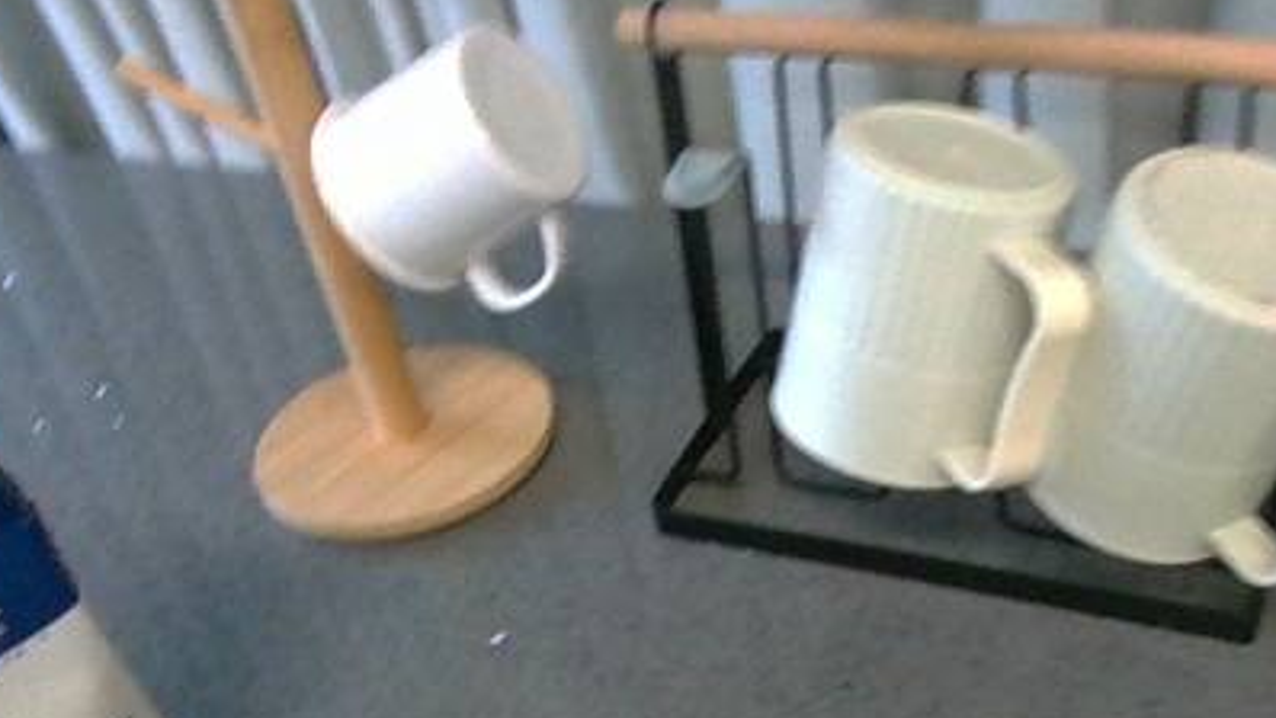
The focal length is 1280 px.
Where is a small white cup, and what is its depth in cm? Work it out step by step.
Location: (940, 315)
Edges: (898, 485), (985, 117)
Apparent size = √((985 - 898)² + (485 - 117)²) = 378 px
Real size ≈ 11.8 cm
Depth = focal length · real size / apparent size = 1280 · 11.8 / 378 = 40.0 cm
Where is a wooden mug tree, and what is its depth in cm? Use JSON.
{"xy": [411, 437], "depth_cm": 54.9}
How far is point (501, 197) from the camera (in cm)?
43.6
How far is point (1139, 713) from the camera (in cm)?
41.1
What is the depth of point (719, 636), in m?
0.456
